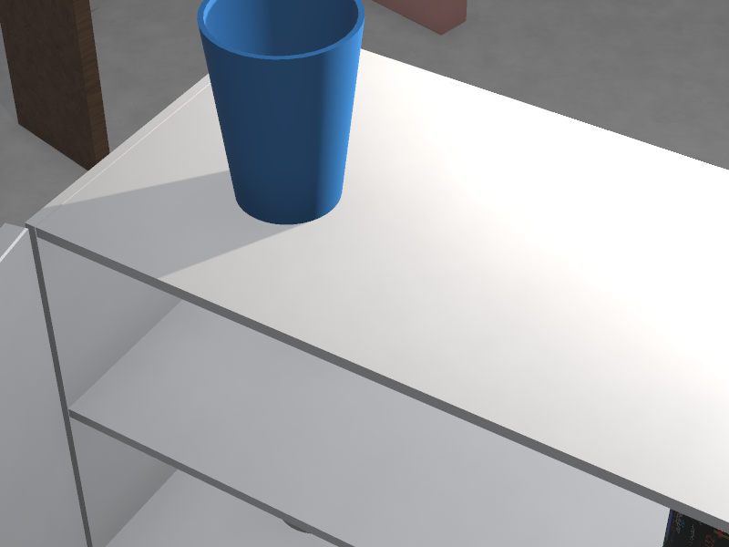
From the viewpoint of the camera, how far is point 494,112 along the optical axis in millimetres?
859

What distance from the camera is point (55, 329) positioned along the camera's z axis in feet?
2.724

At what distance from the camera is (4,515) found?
830mm

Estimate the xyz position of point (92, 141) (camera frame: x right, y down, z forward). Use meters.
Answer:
(-0.475, -0.230, 2.679)

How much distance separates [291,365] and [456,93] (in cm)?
18.4

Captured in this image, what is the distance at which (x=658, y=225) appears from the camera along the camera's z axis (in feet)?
2.569

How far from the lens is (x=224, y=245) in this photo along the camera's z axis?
2.530ft

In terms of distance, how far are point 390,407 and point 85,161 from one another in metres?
1.954

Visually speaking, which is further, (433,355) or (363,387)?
(363,387)

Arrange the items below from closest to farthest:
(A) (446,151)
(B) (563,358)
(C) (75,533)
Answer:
(B) (563,358), (A) (446,151), (C) (75,533)

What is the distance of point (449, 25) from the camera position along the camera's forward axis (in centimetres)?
309.0

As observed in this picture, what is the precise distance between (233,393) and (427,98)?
20.1 cm

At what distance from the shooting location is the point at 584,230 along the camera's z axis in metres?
0.780

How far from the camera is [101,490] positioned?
0.934 m

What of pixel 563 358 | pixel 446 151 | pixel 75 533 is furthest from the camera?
pixel 75 533

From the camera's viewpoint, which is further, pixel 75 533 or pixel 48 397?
pixel 75 533

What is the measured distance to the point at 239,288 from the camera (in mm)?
747

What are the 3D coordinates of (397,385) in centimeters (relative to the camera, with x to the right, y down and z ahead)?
(1.5, 5.1, 70.0)

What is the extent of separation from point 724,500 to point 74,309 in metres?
0.374

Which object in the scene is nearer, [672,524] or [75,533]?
[672,524]

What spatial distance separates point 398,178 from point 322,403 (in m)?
0.144

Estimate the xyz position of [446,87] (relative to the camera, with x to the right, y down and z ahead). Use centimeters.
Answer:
(4.7, -10.7, 87.8)

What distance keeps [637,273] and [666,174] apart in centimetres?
8.5
